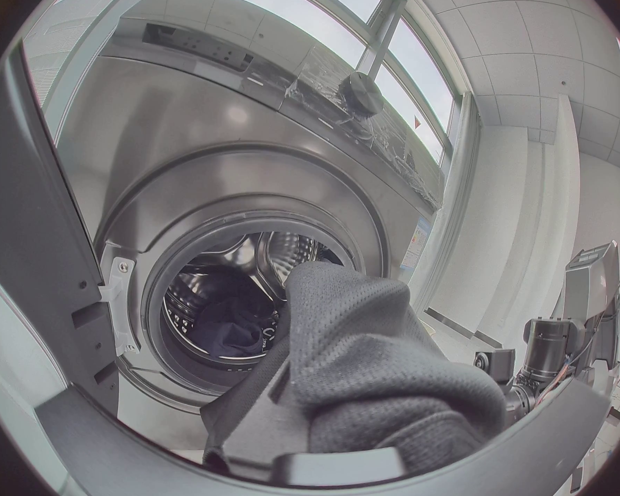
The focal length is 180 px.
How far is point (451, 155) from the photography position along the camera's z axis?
1.57 metres

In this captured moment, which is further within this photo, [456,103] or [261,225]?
[456,103]

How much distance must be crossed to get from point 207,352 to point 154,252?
238 millimetres

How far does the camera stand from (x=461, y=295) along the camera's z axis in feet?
5.72

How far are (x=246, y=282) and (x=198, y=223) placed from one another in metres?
0.38

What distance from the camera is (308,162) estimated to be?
0.19m

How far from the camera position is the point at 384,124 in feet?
0.67

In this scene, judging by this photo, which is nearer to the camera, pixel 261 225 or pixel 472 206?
pixel 261 225

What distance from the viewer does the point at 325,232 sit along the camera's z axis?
228 millimetres

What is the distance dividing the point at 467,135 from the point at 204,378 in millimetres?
2719

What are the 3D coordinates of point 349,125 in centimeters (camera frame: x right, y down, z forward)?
(4.5, -14.2, 18.0)

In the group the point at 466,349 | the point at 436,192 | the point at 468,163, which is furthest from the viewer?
the point at 468,163

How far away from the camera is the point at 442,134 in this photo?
1.47 metres

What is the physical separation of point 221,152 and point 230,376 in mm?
357

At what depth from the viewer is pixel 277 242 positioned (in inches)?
20.07

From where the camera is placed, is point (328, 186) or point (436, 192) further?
point (436, 192)

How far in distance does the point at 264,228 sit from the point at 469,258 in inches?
99.45

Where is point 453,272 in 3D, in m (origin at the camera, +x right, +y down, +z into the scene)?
(1.805, 0.320, 1.869)

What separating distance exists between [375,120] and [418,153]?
11.9cm

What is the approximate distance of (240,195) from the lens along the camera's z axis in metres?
0.17

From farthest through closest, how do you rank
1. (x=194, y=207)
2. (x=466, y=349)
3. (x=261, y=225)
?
(x=466, y=349)
(x=261, y=225)
(x=194, y=207)

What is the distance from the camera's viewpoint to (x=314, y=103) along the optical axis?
15.5 cm

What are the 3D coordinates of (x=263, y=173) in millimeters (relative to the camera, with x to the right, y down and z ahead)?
(-48, -75, 173)
